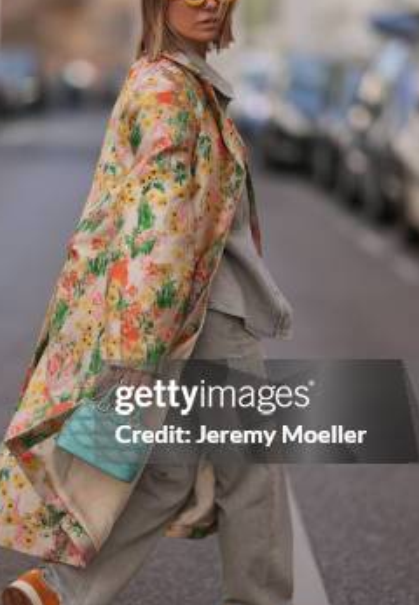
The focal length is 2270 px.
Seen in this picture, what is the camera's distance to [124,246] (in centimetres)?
487

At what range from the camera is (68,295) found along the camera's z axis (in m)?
5.00

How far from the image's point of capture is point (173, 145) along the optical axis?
16.0ft

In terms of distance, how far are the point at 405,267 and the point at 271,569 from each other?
1264 centimetres

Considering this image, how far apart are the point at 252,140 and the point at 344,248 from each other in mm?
21702

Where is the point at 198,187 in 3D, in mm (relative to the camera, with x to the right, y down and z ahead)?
(-25, -253, 4991)

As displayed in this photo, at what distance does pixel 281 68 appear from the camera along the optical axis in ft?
112

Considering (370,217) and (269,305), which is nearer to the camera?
(269,305)

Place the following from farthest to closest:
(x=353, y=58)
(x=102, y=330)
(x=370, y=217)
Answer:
1. (x=353, y=58)
2. (x=370, y=217)
3. (x=102, y=330)

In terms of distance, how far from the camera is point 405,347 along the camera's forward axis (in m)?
12.2

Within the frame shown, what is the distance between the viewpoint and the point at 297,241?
2028 cm

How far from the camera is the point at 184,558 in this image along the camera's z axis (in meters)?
6.64

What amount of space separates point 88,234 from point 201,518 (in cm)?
72

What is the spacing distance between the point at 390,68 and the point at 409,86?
1.80 meters

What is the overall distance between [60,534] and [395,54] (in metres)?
18.2

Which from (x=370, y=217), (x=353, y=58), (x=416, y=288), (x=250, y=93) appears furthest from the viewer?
(x=250, y=93)

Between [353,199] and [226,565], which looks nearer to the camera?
[226,565]

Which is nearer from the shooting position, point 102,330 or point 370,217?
point 102,330

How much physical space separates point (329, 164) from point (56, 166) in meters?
7.60

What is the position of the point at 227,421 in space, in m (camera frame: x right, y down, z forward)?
(0.04, 0.26, 4.95)

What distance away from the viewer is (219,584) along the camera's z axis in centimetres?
624

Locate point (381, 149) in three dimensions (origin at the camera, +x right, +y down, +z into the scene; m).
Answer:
(1.65, -1.48, 21.82)

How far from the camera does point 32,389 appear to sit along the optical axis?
502cm
